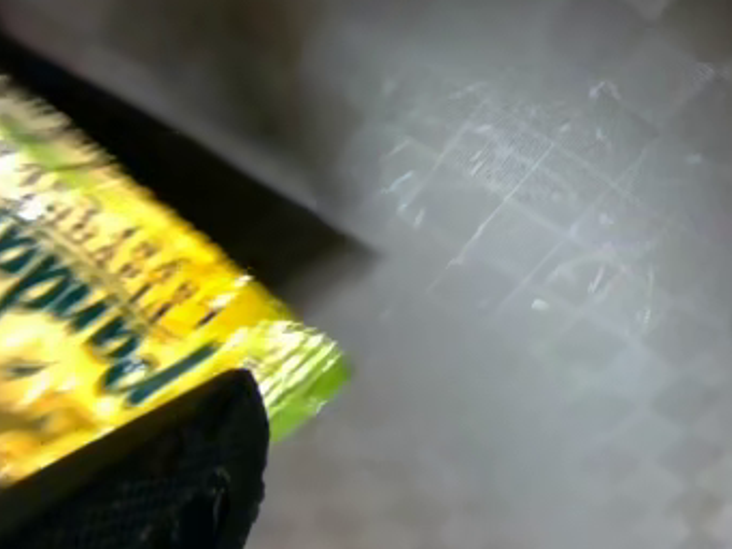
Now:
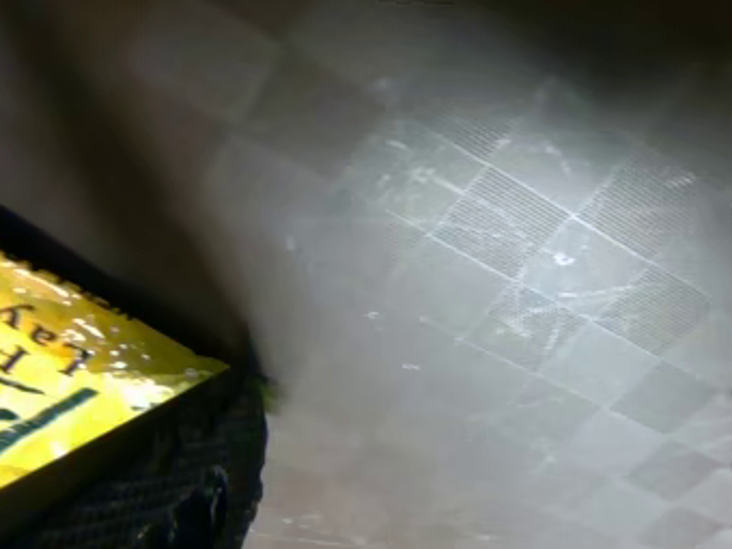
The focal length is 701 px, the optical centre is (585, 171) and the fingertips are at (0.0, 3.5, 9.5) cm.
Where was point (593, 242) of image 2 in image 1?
[628, 209]
